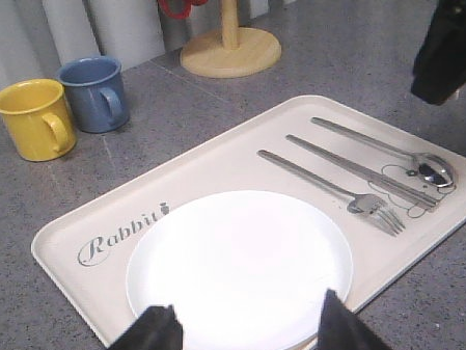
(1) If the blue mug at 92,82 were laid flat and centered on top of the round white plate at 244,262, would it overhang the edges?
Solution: no
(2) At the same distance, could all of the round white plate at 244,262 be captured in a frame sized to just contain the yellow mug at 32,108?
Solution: no
